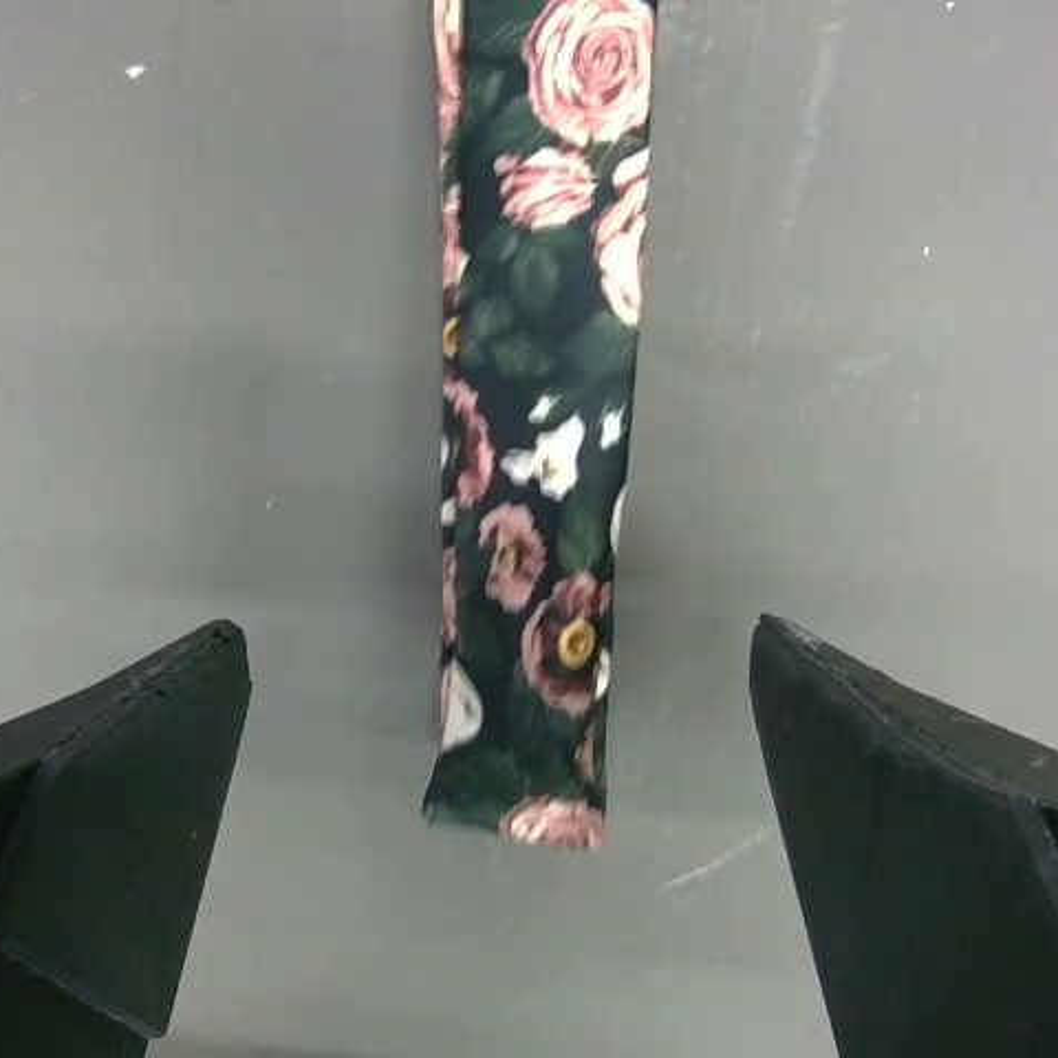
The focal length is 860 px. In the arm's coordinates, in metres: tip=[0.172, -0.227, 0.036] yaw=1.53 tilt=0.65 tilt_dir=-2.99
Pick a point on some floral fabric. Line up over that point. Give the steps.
Floral fabric: at (545, 78)
Where the gripper would land: (500, 629)
Offset right in the image ~ 0.007 m
Offset up in the image ~ 0.091 m
Image right, in the arm's axes = (cos(yaw), sin(yaw)) = (cos(1.53), sin(1.53)) = (0.041, 0.999)
Image up, in the arm's axes = (-sin(yaw), cos(yaw)) = (-0.999, 0.041)
Move = offset right * image right + offset up * image up = 0.007 * (0.041, 0.999) + 0.091 * (-0.999, 0.041) = (-0.091, 0.011) m
Goal = tip + move = (0.172, -0.227) + (-0.091, 0.011) = (0.081, -0.216) m
Distance to move = sqrt((-0.091)**2 + 0.011**2) = 0.092 m
Lined up before moving (within 0.02 m)? 0.092 >= 0.02, so no
